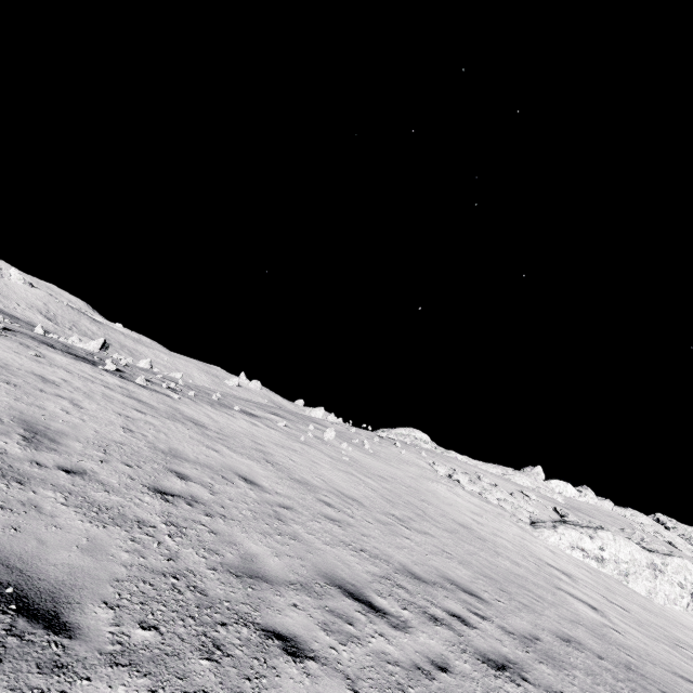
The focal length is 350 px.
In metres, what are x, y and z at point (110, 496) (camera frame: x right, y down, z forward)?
(-3.34, 2.13, 4.91)

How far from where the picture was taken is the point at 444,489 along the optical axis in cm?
1962

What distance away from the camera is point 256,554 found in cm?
516

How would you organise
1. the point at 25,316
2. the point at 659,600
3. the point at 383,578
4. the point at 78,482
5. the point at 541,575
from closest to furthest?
the point at 78,482 → the point at 383,578 → the point at 541,575 → the point at 659,600 → the point at 25,316

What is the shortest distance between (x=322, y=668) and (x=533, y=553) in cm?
1599

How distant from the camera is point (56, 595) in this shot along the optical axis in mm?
2920

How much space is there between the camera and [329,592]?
5.07m

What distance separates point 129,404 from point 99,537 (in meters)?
7.30

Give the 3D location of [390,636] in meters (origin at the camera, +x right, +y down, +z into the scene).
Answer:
(0.59, 3.92, 4.70)

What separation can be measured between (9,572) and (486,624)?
24.4ft

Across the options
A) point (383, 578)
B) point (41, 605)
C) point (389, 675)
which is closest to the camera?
point (41, 605)

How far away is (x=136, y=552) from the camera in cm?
397

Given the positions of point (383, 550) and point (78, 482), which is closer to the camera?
point (78, 482)

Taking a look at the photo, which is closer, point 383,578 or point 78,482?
point 78,482

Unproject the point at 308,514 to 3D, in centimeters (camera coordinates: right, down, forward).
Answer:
(-87, 383, 789)

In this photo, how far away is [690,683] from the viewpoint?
913cm

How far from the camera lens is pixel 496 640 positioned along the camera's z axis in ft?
20.0

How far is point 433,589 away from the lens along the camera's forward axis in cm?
705

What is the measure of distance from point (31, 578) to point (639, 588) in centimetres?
2573

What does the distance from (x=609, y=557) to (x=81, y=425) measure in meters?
25.2

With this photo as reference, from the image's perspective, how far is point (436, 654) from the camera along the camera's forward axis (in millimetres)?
4773

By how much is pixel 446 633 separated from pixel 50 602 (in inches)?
211

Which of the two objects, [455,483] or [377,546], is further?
[455,483]
